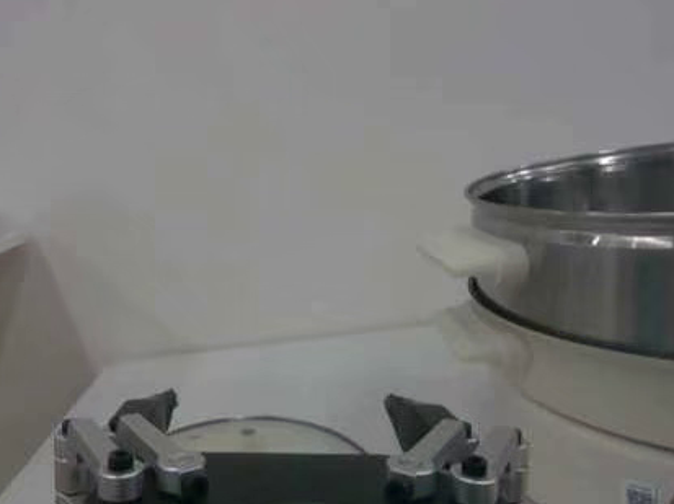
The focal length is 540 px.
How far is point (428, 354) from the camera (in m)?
0.640
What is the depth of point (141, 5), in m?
0.662
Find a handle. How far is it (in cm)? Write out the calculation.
Position in the image: (467, 252)
Edges: (425, 243), (527, 268)
Apparent size = √((527 - 425)² + (268 - 243)²) = 105 px
Real size ≈ 7.1 cm
Depth = focal length · real size / apparent size = 540 · 7.1 / 105 = 36.5 cm
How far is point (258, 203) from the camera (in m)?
0.714
